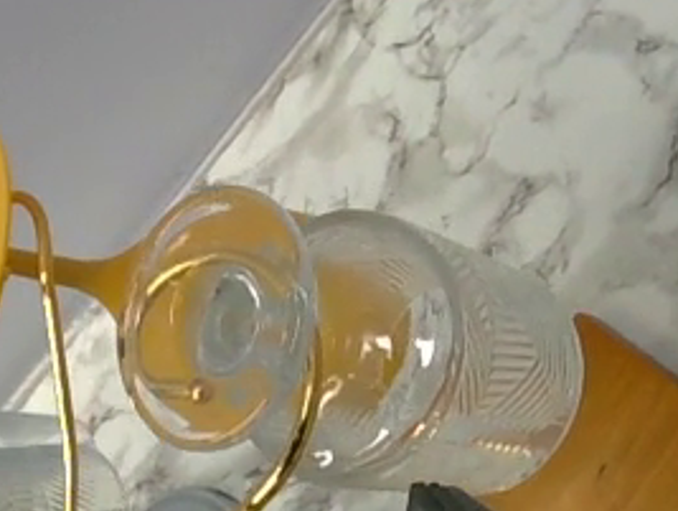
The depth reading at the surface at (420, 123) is 60.6 cm.
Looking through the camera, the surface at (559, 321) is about 27.5 cm away.
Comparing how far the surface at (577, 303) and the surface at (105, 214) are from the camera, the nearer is the surface at (577, 303).
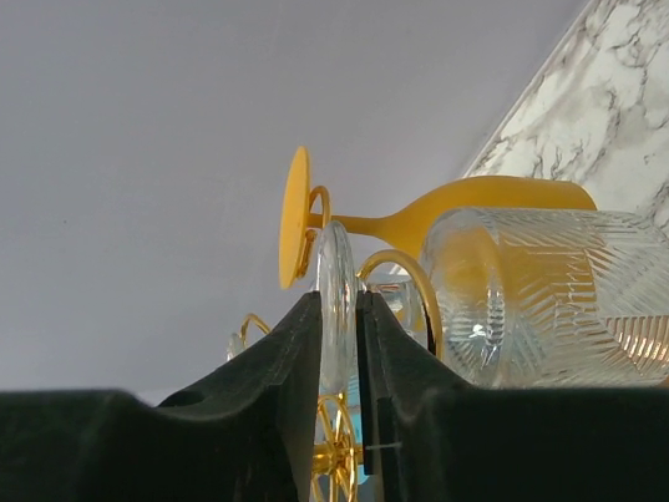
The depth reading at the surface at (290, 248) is 26.2 cm.
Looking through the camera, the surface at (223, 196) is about 63.5 cm away.
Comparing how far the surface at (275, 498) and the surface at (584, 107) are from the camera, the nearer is the surface at (275, 498).
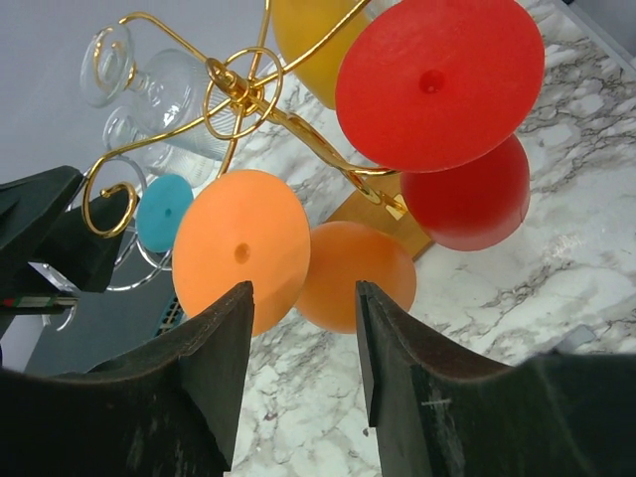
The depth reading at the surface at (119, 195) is 27.2 cm.
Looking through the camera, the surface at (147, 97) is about 26.2 cm away.
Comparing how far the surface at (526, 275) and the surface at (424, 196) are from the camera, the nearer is the surface at (424, 196).
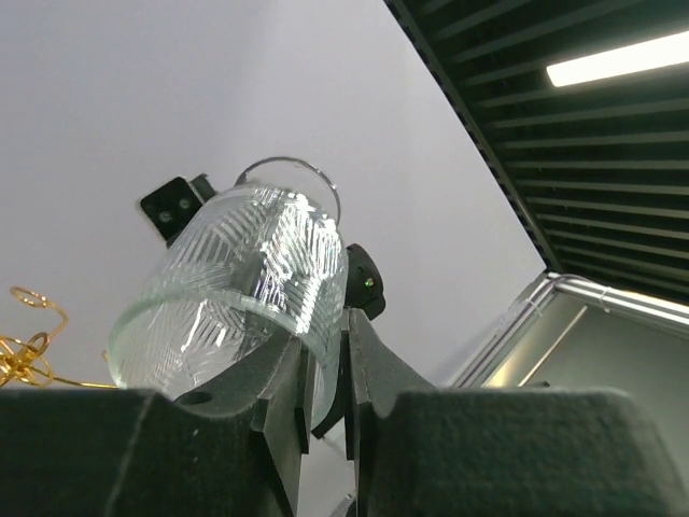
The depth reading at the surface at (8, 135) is 53.6 cm.
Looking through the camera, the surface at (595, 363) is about 296.0 cm away.
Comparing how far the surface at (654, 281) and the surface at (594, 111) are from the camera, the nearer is the surface at (594, 111).
